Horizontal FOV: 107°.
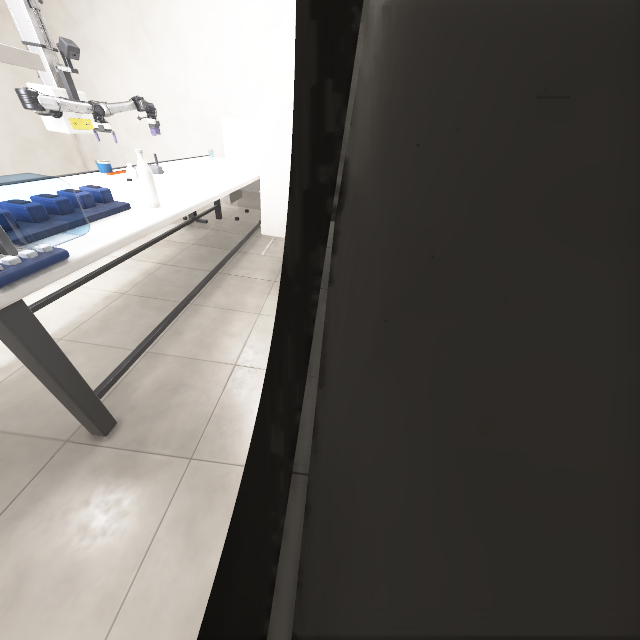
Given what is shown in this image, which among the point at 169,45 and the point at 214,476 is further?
the point at 169,45

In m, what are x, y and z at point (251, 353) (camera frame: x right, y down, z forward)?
(-0.501, 0.245, 1.735)

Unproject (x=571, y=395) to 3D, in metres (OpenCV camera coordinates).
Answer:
(0.073, 0.022, 0.069)

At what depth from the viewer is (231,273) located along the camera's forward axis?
2591 mm

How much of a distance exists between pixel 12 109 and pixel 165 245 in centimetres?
313.7

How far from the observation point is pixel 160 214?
1.328 m

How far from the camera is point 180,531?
955 millimetres

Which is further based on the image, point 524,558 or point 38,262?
point 38,262

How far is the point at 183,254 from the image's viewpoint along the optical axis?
2791mm

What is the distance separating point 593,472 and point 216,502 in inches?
53.03

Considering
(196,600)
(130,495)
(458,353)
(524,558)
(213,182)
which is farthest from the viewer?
(213,182)

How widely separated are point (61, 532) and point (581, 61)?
1.635 meters

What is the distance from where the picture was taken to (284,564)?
3.019ft

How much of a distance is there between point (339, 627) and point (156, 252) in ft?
10.916

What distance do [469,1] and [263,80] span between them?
188.25 inches

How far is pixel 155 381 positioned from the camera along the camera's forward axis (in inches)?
57.49

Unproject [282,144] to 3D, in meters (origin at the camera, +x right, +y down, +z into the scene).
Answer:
(-0.283, -1.327, 1.795)

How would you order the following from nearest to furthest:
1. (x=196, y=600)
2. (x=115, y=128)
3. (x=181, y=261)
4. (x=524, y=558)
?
(x=524, y=558)
(x=196, y=600)
(x=181, y=261)
(x=115, y=128)

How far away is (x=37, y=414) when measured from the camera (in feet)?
4.027

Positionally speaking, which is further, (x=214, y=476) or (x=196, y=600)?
(x=214, y=476)

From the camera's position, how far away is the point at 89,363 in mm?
1499

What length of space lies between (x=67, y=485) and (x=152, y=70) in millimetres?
5275

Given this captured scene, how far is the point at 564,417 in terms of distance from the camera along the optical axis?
0.070m
